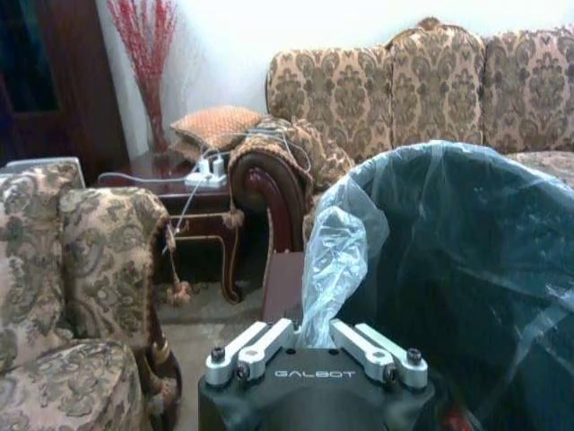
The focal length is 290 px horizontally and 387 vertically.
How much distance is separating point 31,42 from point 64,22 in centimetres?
18.9

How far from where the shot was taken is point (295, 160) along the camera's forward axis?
133.5 centimetres

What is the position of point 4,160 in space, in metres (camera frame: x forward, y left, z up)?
(1.830, 1.799, 0.265)

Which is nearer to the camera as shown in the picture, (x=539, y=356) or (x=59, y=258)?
(x=539, y=356)

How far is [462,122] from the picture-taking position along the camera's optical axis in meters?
1.701

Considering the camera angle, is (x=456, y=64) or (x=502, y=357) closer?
(x=502, y=357)

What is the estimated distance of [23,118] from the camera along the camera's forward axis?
175.9 centimetres

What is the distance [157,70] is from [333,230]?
202.3 centimetres

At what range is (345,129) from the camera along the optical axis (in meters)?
1.732

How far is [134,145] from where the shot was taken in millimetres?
2181

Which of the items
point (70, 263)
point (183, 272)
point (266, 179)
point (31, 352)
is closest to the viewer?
point (31, 352)

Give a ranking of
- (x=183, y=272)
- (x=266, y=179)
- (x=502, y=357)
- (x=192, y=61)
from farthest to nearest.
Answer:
1. (x=192, y=61)
2. (x=183, y=272)
3. (x=266, y=179)
4. (x=502, y=357)

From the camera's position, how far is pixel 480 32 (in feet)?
6.182

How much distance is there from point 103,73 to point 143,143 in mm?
416

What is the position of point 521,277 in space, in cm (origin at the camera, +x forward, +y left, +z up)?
(24.5, -19.6, -3.8)

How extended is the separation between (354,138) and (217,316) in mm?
1083

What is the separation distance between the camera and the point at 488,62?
65.90 inches

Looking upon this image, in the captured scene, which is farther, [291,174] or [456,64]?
[456,64]

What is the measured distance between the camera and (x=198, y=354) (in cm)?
132.7

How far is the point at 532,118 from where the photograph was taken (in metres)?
1.653

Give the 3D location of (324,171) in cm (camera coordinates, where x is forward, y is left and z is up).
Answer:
(141.6, -16.3, 16.7)

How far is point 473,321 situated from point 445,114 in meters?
1.680

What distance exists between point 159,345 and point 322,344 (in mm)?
939
